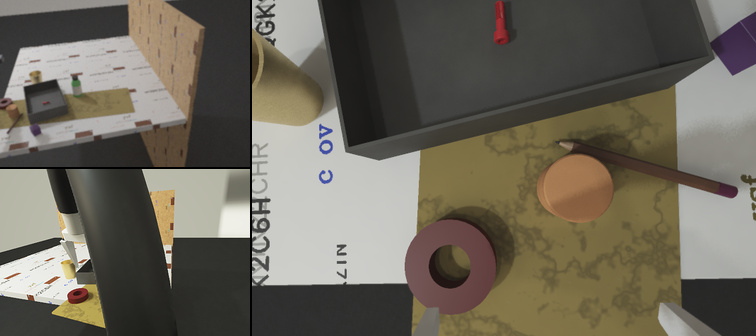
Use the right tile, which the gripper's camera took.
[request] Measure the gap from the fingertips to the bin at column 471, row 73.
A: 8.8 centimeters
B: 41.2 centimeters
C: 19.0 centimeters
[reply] C
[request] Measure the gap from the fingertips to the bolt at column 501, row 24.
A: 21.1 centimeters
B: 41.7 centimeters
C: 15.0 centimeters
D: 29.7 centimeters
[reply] A
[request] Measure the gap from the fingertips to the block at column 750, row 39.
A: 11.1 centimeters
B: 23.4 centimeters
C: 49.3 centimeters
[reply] B
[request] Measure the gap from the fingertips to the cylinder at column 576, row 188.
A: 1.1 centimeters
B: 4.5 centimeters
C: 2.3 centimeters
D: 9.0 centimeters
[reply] D
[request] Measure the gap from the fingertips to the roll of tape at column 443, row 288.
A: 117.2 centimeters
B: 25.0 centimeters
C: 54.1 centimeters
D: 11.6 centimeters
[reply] D
